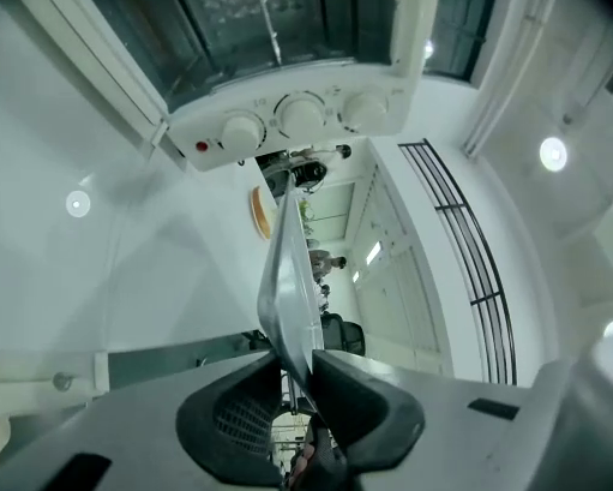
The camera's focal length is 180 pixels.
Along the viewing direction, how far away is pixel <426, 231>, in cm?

229.2cm

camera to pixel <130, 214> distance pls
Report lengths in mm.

106mm

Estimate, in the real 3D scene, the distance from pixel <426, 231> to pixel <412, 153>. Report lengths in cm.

177.3cm

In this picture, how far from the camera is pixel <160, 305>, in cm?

11.8cm

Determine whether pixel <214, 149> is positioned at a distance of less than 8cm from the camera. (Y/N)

N

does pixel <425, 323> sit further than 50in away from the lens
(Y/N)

Y

